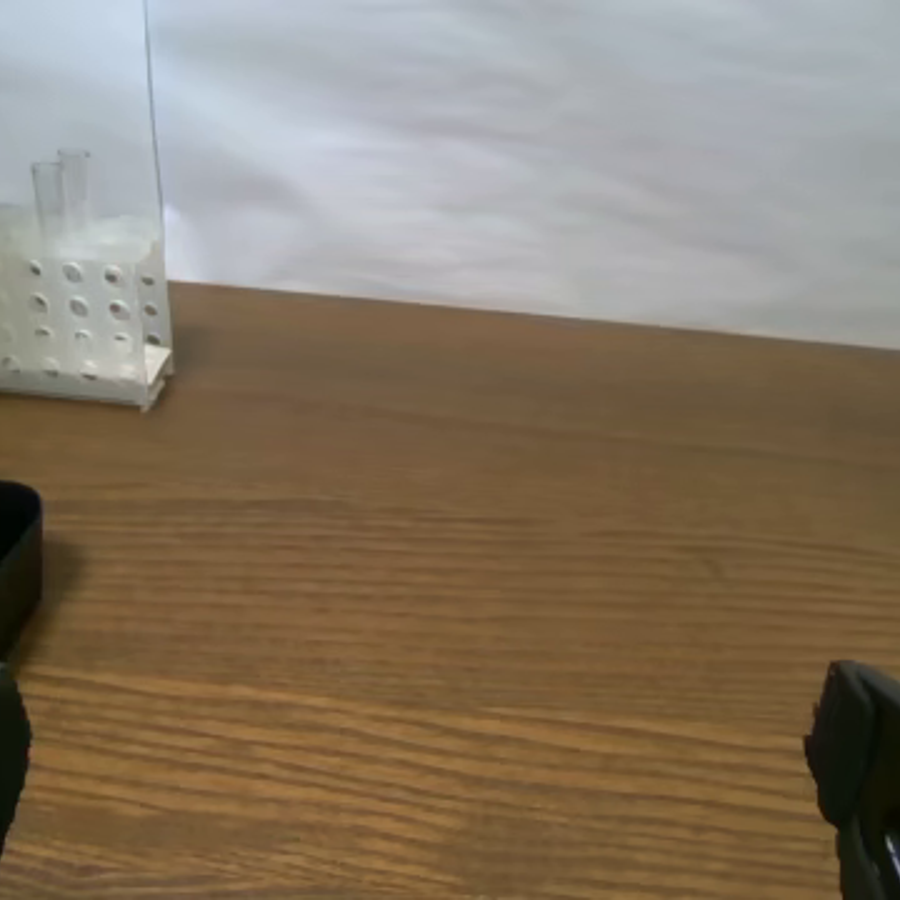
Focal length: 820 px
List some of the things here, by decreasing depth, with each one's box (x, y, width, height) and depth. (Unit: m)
clear test tube: [58, 150, 34, 82], 0.442 m
clear test tube: [32, 162, 36, 80], 0.431 m

